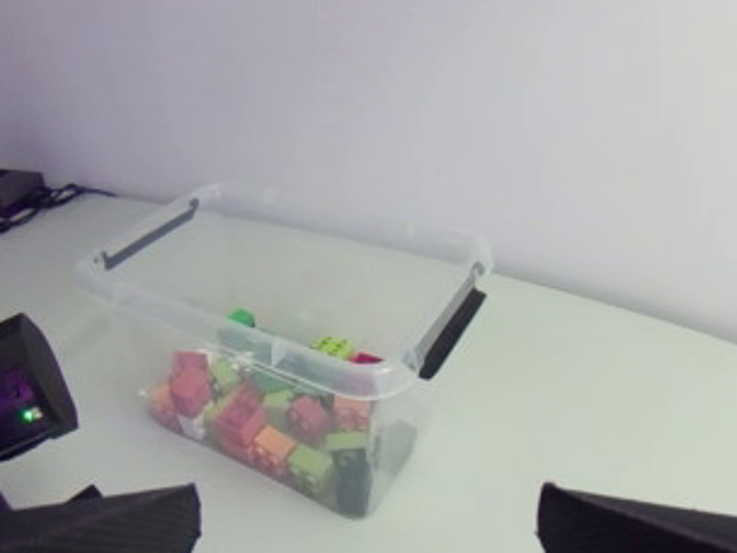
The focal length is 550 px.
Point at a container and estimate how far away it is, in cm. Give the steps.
Position in the image: (282, 299)
Edge pixels: (209, 448), (308, 206)
Size in pixels = √((308 − 209)² + (448 − 206)²) = 261 px
Real size ≈ 22.9 cm
Distance = focal length × real size ÷ size in pixels = 550 × 22.9 ÷ 261 = 48.3 cm
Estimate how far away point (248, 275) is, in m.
0.531
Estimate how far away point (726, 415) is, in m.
0.505
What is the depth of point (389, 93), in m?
0.639
